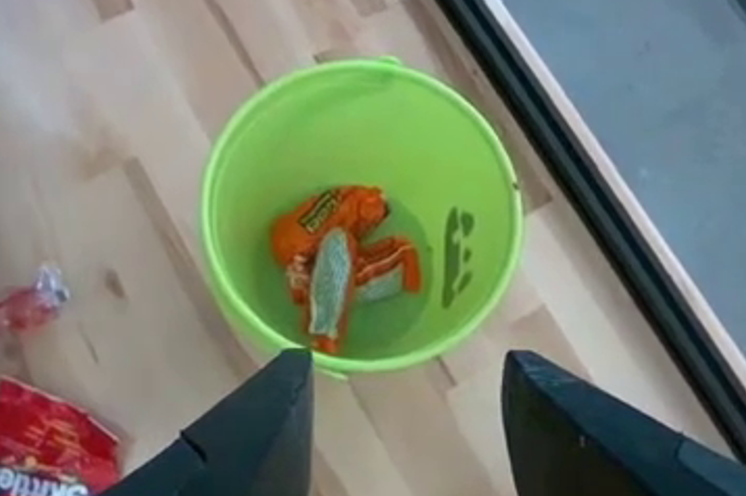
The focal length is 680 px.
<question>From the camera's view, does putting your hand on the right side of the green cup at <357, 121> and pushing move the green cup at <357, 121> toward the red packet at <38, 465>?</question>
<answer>Yes</answer>
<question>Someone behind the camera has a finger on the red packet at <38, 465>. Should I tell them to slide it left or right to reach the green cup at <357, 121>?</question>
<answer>Right</answer>
